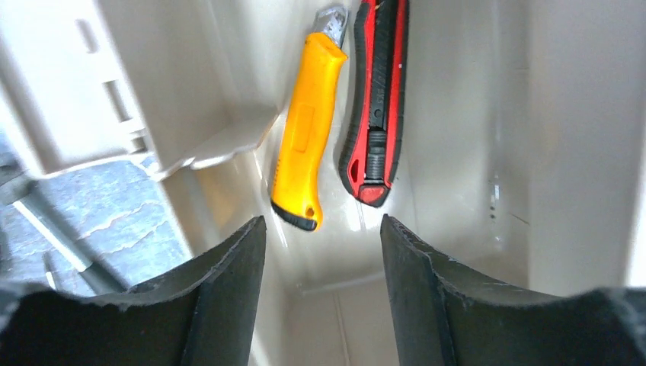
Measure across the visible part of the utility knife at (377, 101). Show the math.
Real span ≈ 3.3 cm
Edges: (353, 99), (403, 105)
Span in the image = √((403 − 353)² + (105 − 99)²) = 50 px
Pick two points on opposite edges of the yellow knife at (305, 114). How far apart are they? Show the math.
Real span ≈ 2.8 cm
Edges: (288, 112), (332, 119)
Span in the image = √((332 − 288)² + (119 − 112)²) = 45 px
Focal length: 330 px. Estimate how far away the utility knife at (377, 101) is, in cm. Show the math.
Depth = focal length × real span ÷ span in the image = 330 × 3.3 ÷ 50 = 21.8 cm
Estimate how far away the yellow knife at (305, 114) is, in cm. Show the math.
Depth = focal length × real span ÷ span in the image = 330 × 2.8 ÷ 45 = 20.5 cm
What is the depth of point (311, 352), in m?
0.221
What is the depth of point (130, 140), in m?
0.129
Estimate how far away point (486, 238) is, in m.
0.273
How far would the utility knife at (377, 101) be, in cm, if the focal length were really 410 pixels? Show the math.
Depth = focal length × real span ÷ span in the image = 410 × 3.3 ÷ 50 = 27.1 cm
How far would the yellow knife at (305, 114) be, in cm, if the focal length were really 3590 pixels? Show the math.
Depth = focal length × real span ÷ span in the image = 3590 × 2.8 ÷ 45 = 223.4 cm
